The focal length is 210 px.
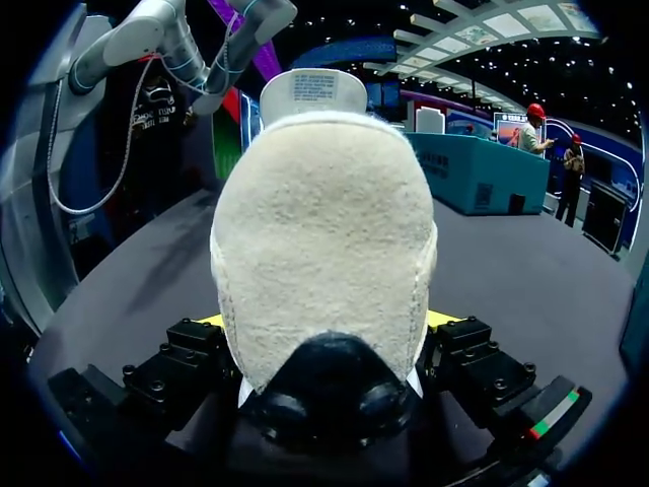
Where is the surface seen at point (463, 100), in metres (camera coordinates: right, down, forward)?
(4.744, -4.644, 5.379)

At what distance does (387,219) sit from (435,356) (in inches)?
2.51

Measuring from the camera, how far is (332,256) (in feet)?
0.171

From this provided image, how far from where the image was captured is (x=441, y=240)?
24.6 cm

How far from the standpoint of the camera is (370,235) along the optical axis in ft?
0.173

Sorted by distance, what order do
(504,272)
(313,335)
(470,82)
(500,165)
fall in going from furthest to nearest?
(470,82)
(500,165)
(504,272)
(313,335)

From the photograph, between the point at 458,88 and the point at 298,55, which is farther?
the point at 458,88

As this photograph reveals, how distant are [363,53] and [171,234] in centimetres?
673.0

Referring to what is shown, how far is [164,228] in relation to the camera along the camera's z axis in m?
0.293

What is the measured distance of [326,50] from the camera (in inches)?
178.07

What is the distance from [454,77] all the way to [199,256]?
28.083 feet

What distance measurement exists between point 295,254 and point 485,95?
927.5 cm

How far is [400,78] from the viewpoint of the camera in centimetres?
539.2

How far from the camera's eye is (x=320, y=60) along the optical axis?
4787 millimetres

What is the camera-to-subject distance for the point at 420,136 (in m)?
0.460

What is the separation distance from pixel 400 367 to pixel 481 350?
0.116 ft

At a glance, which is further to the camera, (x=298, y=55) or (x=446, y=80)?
(x=446, y=80)

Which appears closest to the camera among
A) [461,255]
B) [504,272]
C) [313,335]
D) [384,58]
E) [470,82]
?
[313,335]

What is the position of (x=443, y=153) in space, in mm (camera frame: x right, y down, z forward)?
(235, -163, 374)

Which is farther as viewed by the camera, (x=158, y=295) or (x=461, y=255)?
(x=461, y=255)

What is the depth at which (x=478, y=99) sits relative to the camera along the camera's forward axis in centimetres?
530.4

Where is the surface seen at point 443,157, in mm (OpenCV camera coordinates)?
(235, -154, 377)
